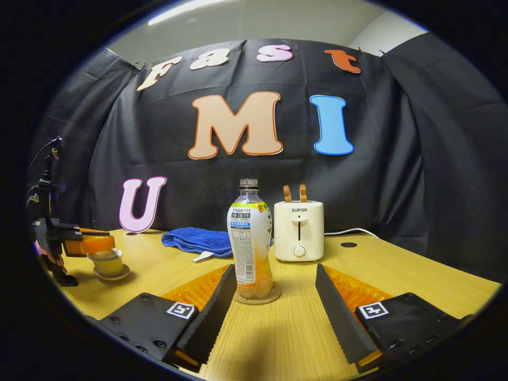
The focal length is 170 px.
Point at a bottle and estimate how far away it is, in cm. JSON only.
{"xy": [250, 218], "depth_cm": 20.7}
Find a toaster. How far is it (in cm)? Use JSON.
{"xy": [299, 216], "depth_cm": 38.1}
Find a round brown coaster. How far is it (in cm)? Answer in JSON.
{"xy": [275, 291], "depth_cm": 24.7}
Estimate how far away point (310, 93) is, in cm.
60.6
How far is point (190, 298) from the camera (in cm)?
7.8
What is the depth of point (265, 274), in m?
0.22
